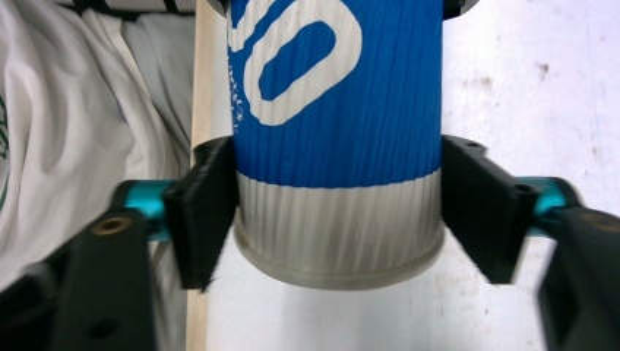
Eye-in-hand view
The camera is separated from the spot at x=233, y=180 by 0.10m.
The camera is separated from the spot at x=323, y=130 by 0.08m.
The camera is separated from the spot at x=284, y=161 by 0.08m.
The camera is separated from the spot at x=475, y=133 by 0.24m.
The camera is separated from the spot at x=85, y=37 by 0.29m.
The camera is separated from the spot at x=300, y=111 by 0.07m.
